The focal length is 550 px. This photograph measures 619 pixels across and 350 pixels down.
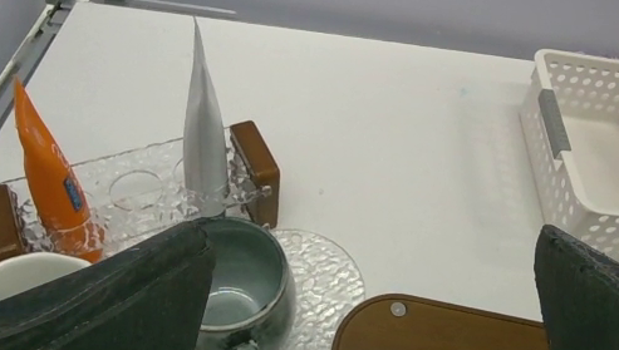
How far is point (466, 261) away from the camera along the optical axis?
0.46m

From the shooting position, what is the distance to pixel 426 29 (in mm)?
670

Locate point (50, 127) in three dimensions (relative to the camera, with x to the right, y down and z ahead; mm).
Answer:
(-231, -43, 529)

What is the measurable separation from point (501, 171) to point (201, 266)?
448 millimetres

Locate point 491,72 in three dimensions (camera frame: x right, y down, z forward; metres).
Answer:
(0.220, -0.125, 0.634)

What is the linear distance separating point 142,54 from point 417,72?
0.30m

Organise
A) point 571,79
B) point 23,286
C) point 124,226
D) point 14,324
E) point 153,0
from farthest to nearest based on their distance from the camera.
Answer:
point 153,0 > point 571,79 > point 124,226 > point 23,286 > point 14,324

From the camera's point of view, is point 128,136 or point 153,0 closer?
point 128,136

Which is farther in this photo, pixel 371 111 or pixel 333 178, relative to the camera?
pixel 371 111

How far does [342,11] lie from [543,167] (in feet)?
1.02

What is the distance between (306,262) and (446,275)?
0.389 feet

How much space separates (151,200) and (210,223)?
64 millimetres

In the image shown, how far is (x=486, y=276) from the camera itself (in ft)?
1.49

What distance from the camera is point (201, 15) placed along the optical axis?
0.67 m

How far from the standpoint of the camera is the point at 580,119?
58.5 centimetres

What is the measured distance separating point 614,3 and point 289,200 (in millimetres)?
464

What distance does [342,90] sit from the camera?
590mm

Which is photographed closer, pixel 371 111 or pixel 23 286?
pixel 23 286

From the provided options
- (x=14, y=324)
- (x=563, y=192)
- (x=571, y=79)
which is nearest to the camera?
(x=14, y=324)

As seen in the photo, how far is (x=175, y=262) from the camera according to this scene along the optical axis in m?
0.13

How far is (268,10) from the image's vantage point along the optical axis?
2.216ft

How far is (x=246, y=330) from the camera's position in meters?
0.33

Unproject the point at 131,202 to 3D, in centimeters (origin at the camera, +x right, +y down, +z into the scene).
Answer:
(-12.3, 1.9, 40.4)
